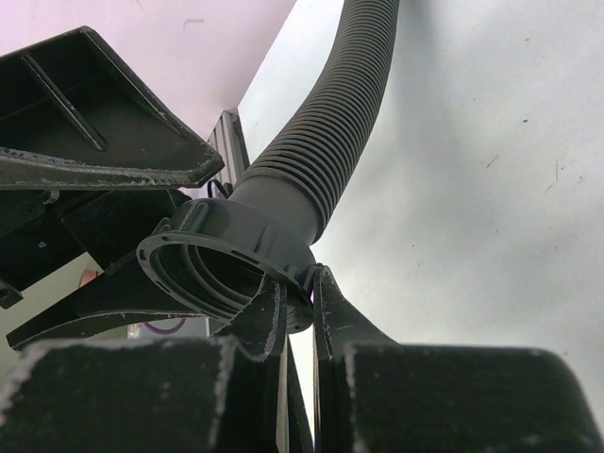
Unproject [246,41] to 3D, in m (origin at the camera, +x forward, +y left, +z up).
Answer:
(0.633, 0.096, 0.317)

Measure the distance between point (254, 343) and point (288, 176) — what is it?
0.09 m

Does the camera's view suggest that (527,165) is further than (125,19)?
No

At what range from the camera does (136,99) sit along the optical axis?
147 millimetres

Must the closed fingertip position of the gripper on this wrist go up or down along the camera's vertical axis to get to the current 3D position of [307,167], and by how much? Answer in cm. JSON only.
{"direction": "up", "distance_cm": 4.0}

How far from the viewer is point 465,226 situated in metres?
0.24

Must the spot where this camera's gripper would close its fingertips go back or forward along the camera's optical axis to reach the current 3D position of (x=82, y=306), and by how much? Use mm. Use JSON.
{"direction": "forward", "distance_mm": 39}

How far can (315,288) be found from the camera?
0.11 metres

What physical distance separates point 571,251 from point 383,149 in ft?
0.56

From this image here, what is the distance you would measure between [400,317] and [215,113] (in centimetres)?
59.7

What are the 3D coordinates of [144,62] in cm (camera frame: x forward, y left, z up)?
(62.7, 27.0, 27.6)

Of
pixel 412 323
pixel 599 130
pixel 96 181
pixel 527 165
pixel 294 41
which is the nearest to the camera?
pixel 96 181

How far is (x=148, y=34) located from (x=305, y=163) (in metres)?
0.58

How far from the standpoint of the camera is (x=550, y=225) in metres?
0.19

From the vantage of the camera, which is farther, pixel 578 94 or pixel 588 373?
pixel 578 94

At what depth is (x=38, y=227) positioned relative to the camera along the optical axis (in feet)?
0.54

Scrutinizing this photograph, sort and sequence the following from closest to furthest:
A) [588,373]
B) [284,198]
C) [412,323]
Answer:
[284,198], [588,373], [412,323]

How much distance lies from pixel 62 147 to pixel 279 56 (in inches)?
19.80

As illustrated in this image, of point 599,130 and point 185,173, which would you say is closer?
point 185,173

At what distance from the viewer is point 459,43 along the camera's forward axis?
279 millimetres

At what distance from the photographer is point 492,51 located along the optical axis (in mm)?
253

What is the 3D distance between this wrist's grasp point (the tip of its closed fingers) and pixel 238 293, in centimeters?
3.7

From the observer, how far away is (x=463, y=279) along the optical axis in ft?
0.75

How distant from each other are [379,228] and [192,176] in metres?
0.20

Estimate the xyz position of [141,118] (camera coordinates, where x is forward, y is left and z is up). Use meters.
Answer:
(0.143, 0.063, 0.041)

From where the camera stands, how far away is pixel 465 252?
0.759 ft

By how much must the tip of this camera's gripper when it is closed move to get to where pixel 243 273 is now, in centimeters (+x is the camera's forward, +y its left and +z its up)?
(2.2, 2.6, -0.6)
